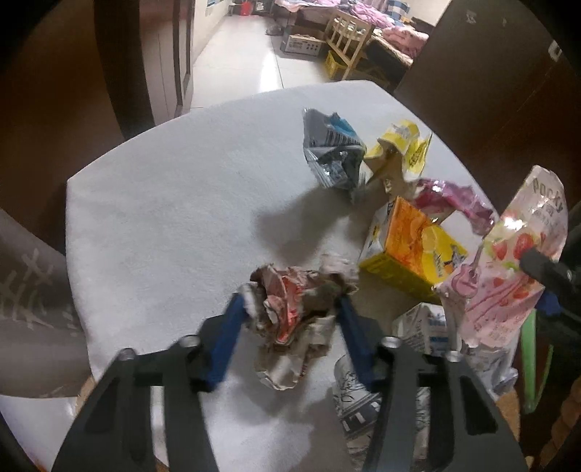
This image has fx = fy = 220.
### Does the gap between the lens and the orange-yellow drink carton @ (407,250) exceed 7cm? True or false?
true

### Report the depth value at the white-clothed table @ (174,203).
14.8cm

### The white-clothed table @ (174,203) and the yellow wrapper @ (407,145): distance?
20.0cm

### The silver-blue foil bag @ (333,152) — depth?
14.0cm

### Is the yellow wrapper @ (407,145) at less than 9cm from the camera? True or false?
false

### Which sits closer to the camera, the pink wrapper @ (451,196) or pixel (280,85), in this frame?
the pink wrapper @ (451,196)

